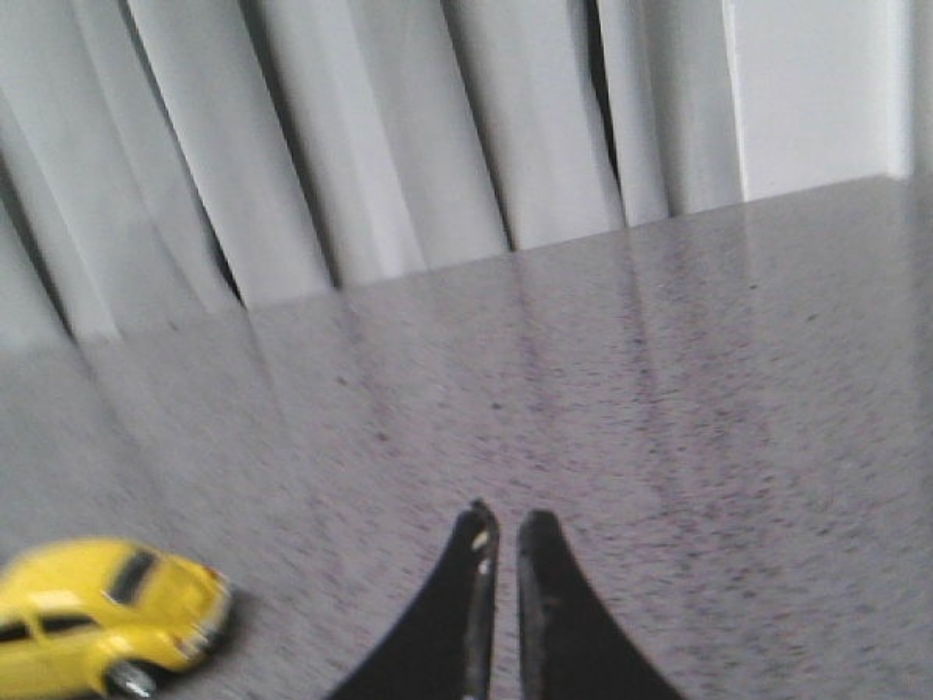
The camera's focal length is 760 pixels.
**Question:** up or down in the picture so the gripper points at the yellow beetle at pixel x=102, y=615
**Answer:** down

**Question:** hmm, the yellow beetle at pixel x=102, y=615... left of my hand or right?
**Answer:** left

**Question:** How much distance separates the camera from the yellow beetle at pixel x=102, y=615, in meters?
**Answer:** 0.250

